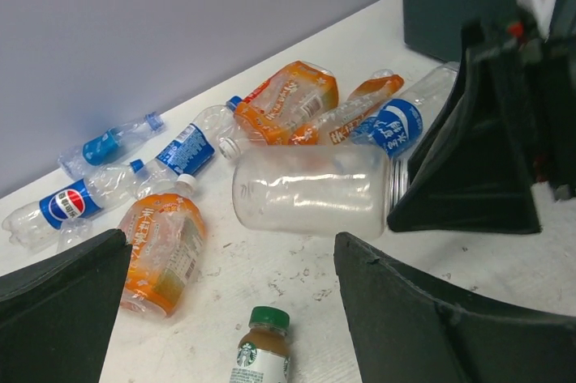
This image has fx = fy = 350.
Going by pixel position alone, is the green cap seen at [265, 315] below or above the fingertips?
Below.
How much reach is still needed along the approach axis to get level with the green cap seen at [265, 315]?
Approx. 0.048 m.
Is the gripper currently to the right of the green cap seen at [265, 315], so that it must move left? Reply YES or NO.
NO.
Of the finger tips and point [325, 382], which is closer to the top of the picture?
The finger tips.
